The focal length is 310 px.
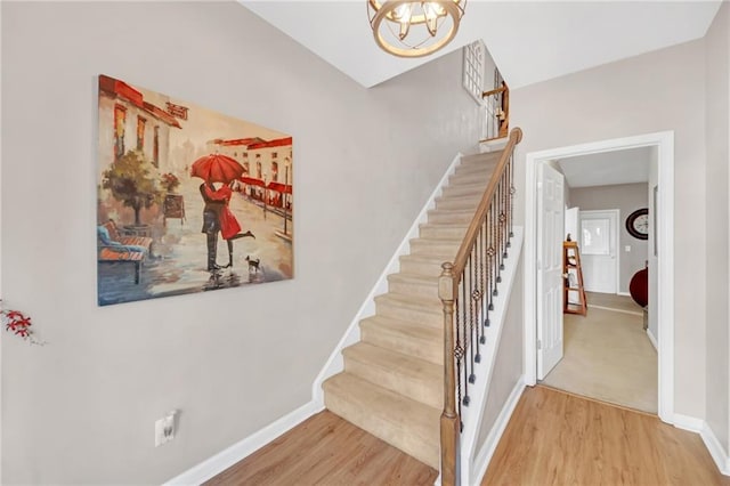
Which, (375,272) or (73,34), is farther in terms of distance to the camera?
(375,272)

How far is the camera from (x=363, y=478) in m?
1.65

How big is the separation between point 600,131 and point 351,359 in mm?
2621

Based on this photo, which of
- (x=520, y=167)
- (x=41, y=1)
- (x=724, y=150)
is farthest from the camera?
(x=520, y=167)

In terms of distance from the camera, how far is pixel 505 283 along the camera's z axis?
2.32m

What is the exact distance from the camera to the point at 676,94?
2170 mm

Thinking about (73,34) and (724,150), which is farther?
(724,150)

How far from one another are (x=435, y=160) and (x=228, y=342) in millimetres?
3038

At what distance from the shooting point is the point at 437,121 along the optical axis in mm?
3855

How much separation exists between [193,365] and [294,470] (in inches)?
31.4

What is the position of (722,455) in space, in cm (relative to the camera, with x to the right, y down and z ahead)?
(199, 118, 173)

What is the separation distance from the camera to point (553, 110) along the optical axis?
2.65 meters

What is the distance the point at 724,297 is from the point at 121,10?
338 cm

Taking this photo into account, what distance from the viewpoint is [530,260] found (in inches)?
107

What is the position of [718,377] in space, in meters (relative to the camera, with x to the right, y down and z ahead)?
(2.11, 0.80, 1.87)

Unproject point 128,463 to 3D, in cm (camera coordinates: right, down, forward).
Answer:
(-105, 98, 139)

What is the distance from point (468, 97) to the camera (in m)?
4.73

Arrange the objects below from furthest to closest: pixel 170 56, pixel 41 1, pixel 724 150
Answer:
1. pixel 724 150
2. pixel 170 56
3. pixel 41 1

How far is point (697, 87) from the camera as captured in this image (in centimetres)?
211

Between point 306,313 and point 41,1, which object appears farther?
point 306,313

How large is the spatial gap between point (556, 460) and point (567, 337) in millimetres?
2707

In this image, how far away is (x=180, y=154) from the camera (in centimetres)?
150

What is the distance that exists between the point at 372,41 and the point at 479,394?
2270 mm
